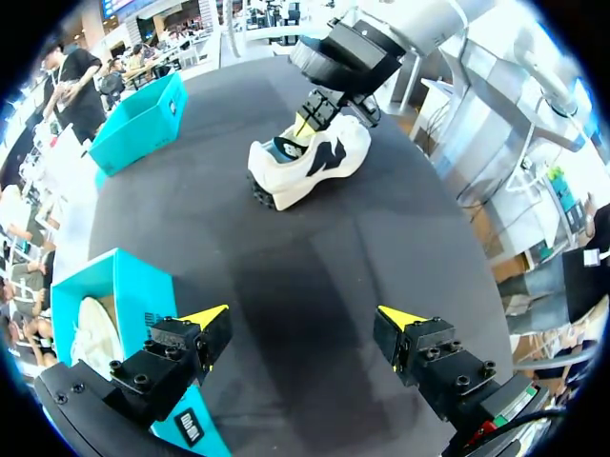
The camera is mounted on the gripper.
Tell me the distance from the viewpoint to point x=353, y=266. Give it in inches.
12.7 in
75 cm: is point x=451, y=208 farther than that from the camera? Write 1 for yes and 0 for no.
0
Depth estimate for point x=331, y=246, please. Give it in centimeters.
33.7 cm
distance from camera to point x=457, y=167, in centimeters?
58.4 cm
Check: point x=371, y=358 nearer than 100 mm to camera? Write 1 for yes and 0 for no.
0
